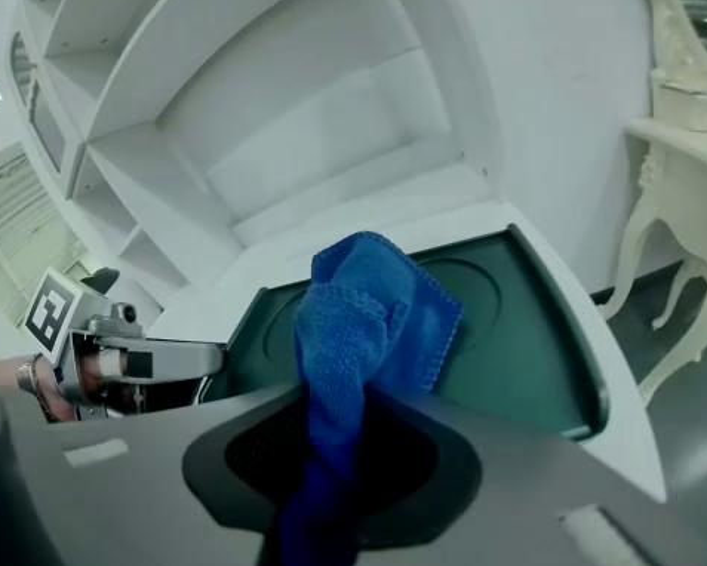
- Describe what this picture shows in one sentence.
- A gripper holds a blue cloth over a dark green tray on a white surface, with white shelving behind it and another gripper device at the left.
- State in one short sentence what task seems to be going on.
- A gripper seems to be handling a blue cloth over a green tray, perhaps to wipe or place it.
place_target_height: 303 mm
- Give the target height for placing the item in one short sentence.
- The target height for placing the item is 303 mm.
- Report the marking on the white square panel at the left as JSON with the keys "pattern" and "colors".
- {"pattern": "blocky square fiducial marker", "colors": ["black", "white"]}
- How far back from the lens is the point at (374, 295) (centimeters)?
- around 10.5 centimetres
